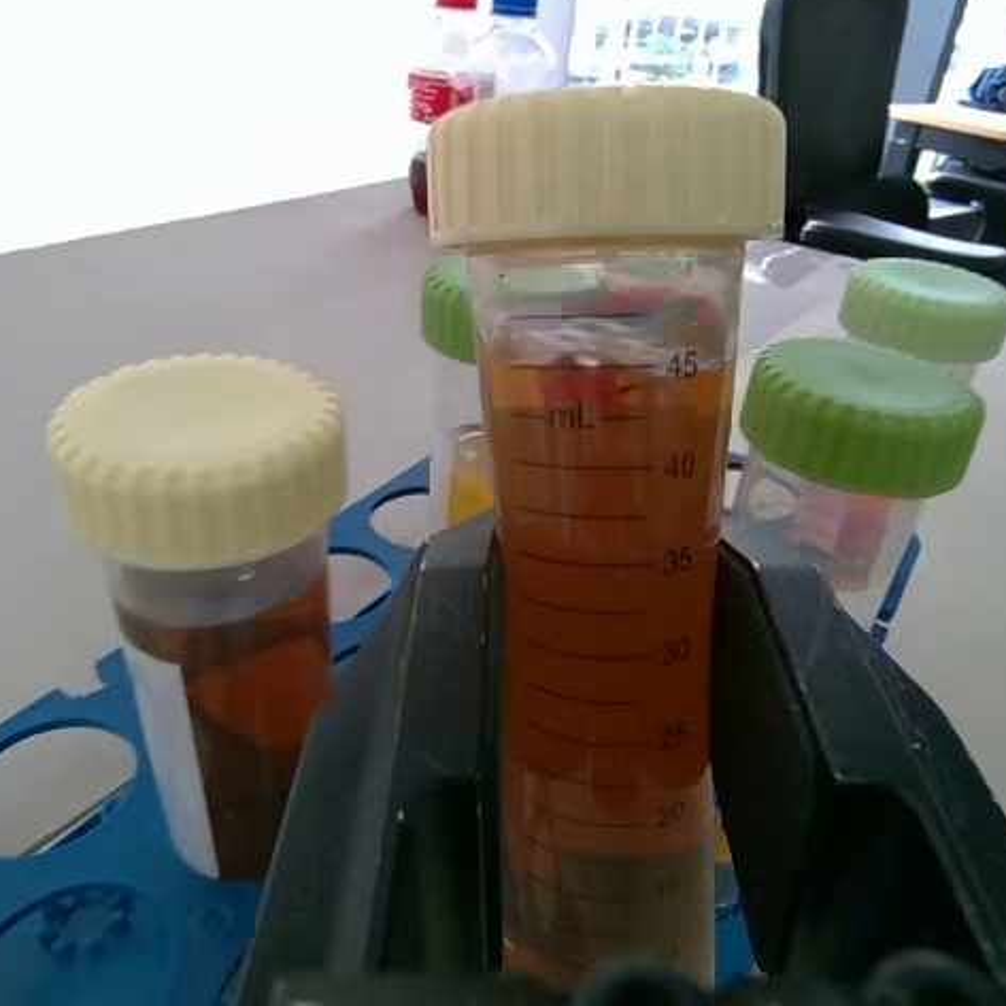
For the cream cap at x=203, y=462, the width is 3.3cm.
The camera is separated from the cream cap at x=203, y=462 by 9.5cm.
